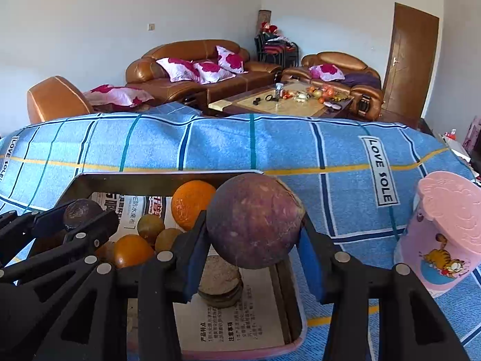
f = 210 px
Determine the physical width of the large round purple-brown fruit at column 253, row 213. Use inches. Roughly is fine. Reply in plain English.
In reality, the large round purple-brown fruit at column 253, row 213 is 2 inches wide.
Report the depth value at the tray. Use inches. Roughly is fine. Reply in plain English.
Relative to the camera, the tray sits at a depth of 8 inches.
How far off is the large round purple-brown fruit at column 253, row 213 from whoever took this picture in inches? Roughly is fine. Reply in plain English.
The photo places the large round purple-brown fruit at column 253, row 213 at a depth of 4 inches.
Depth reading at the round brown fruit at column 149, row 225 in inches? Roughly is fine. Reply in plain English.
From the viewpoint of this photo, the round brown fruit at column 149, row 225 is 6 inches away.
